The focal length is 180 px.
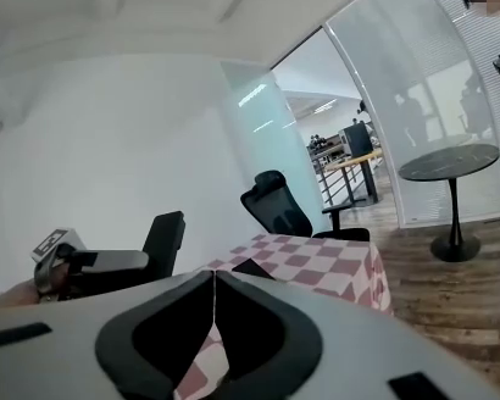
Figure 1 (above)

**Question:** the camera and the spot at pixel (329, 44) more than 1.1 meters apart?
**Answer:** yes

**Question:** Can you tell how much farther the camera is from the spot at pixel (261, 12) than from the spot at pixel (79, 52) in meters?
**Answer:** Roughly 0.84 meters.

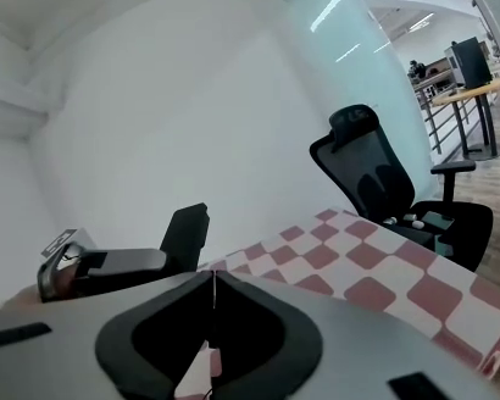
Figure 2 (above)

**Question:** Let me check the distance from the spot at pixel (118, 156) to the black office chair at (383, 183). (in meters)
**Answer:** About 1.60 meters, straight-line.

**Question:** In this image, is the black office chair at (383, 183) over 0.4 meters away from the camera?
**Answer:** yes

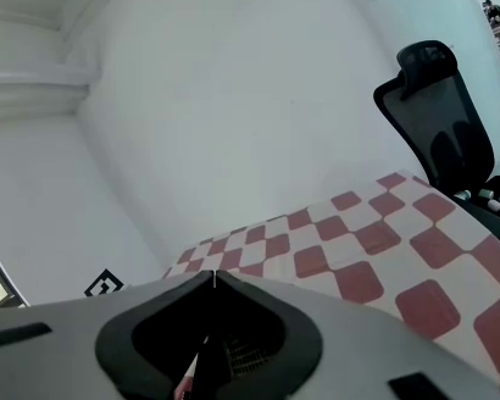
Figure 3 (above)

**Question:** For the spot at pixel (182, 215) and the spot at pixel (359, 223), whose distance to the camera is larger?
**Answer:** The spot at pixel (182, 215) is further away.

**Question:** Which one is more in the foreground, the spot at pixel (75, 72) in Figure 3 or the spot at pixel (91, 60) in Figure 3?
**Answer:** The spot at pixel (75, 72) in Figure 3 is in front.

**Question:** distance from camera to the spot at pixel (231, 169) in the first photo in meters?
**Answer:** Roughly 1.69 meters.

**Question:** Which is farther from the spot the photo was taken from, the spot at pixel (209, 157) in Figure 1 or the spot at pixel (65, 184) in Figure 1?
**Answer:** The spot at pixel (209, 157) in Figure 1 is further.

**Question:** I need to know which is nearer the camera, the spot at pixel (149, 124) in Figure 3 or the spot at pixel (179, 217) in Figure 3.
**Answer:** Pretty sure it's the spot at pixel (149, 124) in Figure 3.

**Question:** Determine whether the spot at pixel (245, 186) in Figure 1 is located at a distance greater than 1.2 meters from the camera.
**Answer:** yes

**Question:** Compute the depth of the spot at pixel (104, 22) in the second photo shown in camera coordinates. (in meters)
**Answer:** Approximately 0.76 meters.

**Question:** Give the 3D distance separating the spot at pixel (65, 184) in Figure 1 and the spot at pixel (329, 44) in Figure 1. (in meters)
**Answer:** My estimate is 2.93 meters.

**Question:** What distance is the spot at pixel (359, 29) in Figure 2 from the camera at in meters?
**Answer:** About 1.13 meters.

